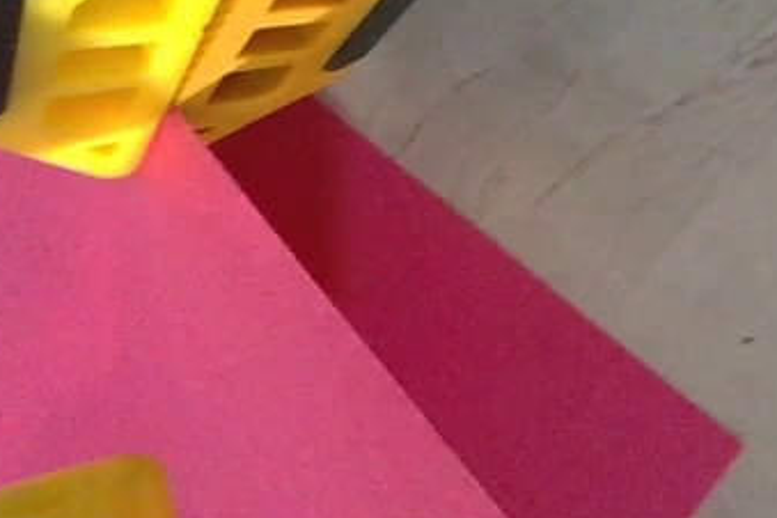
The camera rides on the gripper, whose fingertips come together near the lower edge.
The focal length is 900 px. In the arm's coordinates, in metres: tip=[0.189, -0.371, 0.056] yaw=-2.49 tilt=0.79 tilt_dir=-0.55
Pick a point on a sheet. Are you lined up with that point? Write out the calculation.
Sheet: pixel (129, 370)
Where the gripper would land if lowered vertically: (600, 478)
Error right in the image ≈ -0.068 m
Error up in the image ≈ 0.015 m
Image right, in the arm's axes = (cos(yaw), sin(yaw)) = (cos(-2.49), sin(-2.49)) = (-0.795, -0.606)
Image up, in the arm's axes = (-sin(yaw), cos(yaw)) = (0.606, -0.795)
Move = error right × image right + error up × image up = -0.068 × (-0.795, -0.606) + 0.015 × (0.606, -0.795) = (0.063, 0.029) m
New position = tip + move = (0.189, -0.371) + (0.063, 0.029) = (0.252, -0.342) m
Distance to move = √(0.063² + 0.029²) = 0.069 m
Lined up (within 0.02 m)? 0.069 ≥ 0.02, so no
